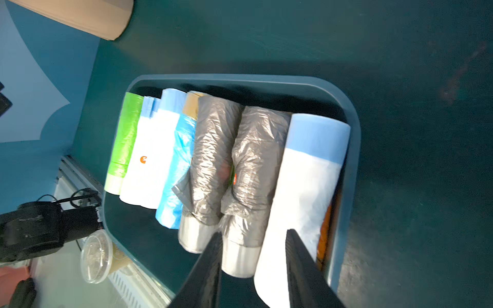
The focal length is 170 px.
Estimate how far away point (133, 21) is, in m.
0.441
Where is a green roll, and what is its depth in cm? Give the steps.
Location: (132, 100)
Opposite edges: (112, 193), (135, 94)
Size in the image = √((135 − 112)² + (193 − 94)²) = 102 px
True size ≈ 14.3 cm
Depth = focal length × true size ÷ size in the image = 170 × 14.3 ÷ 102 = 23.8 cm
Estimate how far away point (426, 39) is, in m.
0.178
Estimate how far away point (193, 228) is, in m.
0.173
